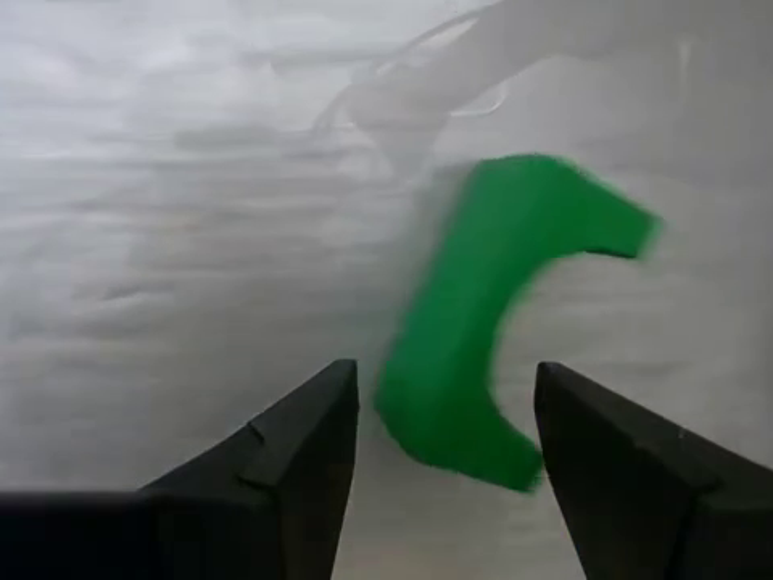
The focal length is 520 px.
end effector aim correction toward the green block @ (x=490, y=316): Right: 0.006 m and up: 0.015 m
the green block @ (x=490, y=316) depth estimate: 0.104 m
